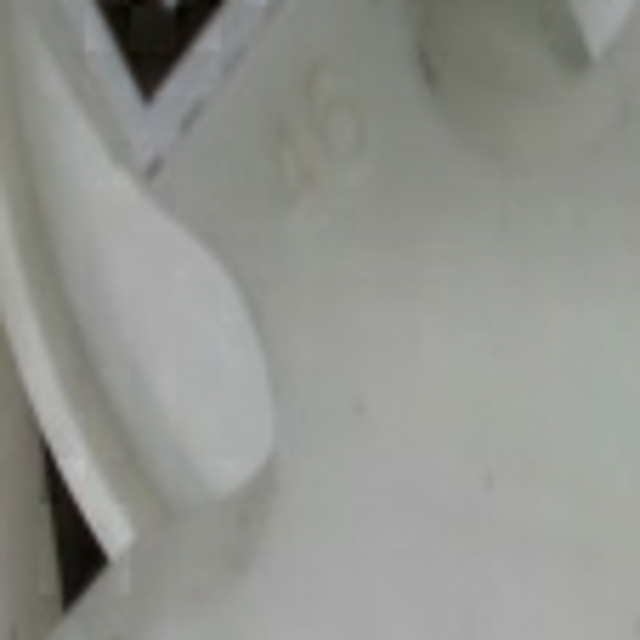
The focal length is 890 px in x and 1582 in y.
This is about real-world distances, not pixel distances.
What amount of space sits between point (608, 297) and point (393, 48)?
2.3 centimetres

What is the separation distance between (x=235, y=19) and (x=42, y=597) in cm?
16.7

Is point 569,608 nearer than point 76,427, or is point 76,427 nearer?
point 569,608

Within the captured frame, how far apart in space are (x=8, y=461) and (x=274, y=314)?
0.473ft

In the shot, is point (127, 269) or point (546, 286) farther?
point (127, 269)

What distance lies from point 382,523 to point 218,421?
5.22 inches

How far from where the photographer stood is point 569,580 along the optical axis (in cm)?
8.5

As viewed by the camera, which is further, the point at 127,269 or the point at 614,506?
the point at 127,269

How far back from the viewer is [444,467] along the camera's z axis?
8.4cm

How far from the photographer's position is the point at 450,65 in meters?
0.082

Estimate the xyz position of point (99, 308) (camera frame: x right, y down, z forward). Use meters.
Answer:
(-0.049, -0.002, 0.210)

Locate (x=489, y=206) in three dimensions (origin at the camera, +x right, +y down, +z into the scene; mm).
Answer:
(15, -6, 77)

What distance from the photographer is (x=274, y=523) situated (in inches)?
3.47

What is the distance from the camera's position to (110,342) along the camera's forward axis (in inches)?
8.35

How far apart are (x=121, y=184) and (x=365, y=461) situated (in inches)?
5.16

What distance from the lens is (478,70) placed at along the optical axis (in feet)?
0.281

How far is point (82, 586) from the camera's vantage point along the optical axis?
23.3cm

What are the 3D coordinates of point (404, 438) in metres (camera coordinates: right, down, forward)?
(0.008, 0.006, 0.084)

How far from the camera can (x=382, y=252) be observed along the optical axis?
3.14 inches

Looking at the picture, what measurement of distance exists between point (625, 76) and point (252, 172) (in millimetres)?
33

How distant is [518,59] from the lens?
9.0 centimetres
